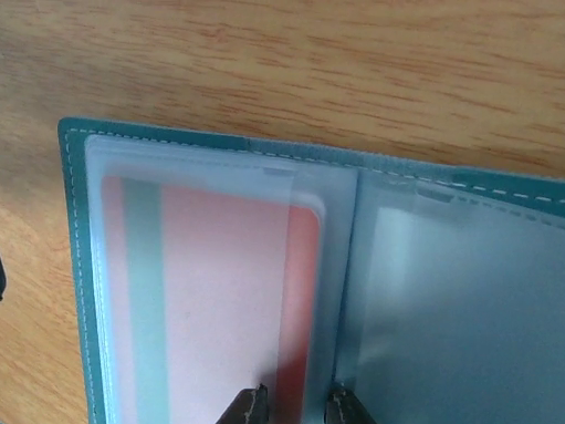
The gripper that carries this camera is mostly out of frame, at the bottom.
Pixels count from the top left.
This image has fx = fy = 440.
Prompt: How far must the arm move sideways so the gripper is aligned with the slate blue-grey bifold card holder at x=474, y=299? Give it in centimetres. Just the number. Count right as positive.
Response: 3.1

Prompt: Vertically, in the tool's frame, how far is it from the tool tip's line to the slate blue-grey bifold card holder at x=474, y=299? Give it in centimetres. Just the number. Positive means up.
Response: 3.2

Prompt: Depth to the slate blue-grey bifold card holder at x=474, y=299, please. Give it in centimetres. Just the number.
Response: 7.6

